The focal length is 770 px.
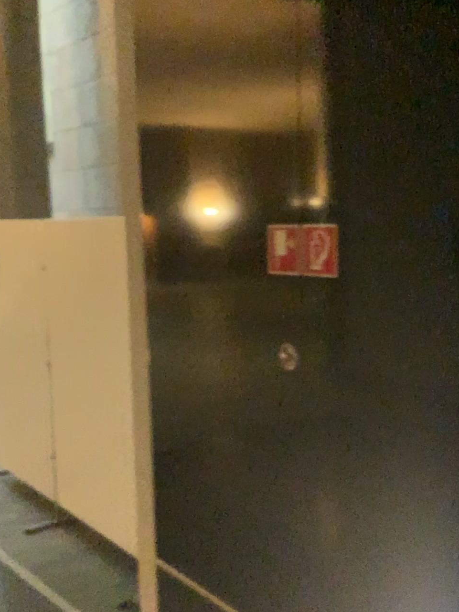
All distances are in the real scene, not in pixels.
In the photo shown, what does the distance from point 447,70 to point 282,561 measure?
5.38 feet

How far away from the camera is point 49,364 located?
4.89 metres

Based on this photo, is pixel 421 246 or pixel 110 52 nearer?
pixel 421 246

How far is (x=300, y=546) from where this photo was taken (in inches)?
96.6

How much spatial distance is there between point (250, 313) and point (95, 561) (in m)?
2.33

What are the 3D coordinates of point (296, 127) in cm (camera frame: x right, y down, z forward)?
(20, -52, 225)

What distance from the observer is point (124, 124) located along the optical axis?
10.5ft

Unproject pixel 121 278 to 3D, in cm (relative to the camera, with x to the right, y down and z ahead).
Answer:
(-59, -15, 419)

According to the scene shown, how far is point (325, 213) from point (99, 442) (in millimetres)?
2711

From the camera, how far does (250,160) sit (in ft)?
8.10

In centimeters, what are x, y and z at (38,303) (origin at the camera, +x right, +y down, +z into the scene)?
(-118, -2, 481)

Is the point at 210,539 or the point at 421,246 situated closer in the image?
the point at 421,246

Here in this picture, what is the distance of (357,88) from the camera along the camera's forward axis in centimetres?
206

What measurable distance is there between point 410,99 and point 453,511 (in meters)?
1.03

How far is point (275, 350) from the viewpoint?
8.06ft

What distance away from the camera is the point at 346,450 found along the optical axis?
222 cm

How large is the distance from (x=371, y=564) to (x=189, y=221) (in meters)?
1.39

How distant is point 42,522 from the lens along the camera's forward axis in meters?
4.87

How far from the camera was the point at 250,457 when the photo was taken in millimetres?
2634

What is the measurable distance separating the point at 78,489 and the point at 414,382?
3.21 meters

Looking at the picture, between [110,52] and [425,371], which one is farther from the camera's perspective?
[110,52]
